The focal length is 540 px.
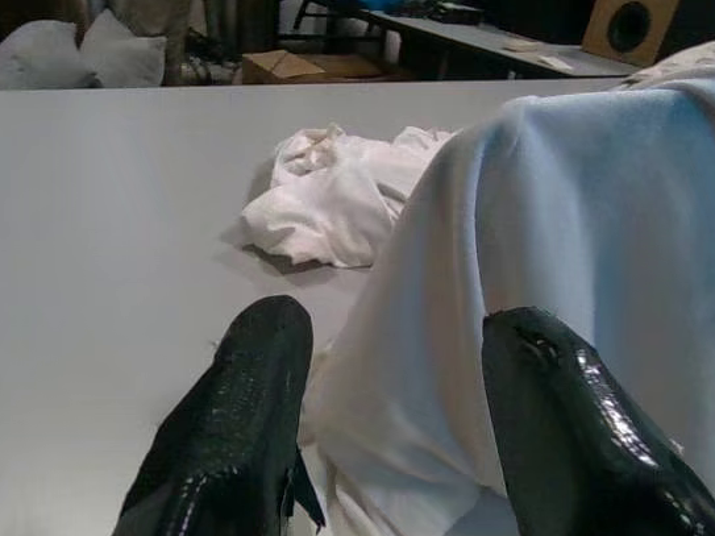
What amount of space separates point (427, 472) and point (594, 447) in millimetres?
143

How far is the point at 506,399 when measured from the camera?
0.087 metres

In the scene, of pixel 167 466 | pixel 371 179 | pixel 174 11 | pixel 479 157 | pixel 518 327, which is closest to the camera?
pixel 167 466

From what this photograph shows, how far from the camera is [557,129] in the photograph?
131 millimetres

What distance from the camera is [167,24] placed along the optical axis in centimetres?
130.4

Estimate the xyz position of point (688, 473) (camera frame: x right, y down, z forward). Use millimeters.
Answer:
(38, 23, 60)

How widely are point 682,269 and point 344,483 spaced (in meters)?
0.149

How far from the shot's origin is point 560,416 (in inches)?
2.66

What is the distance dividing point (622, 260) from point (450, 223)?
5.4 cm

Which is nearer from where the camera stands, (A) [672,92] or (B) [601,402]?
(B) [601,402]

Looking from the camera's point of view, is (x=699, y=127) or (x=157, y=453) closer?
(x=157, y=453)

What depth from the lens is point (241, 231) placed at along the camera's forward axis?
39.9cm

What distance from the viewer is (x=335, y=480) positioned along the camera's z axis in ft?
0.728

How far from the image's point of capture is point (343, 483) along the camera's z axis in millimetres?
219

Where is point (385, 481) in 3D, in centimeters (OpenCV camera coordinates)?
(1.1, 8.3, 20.5)

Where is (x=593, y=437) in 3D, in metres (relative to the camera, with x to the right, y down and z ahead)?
(0.028, 0.020, 0.063)

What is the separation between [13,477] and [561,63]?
1.282m

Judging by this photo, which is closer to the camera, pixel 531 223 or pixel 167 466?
pixel 167 466

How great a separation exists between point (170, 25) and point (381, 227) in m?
1.197

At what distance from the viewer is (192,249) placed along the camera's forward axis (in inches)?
14.52

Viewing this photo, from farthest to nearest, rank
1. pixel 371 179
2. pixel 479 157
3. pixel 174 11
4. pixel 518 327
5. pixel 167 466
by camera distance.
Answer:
pixel 174 11 > pixel 371 179 > pixel 479 157 > pixel 518 327 > pixel 167 466

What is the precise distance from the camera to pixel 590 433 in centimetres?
6.3

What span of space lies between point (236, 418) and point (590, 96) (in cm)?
11.5
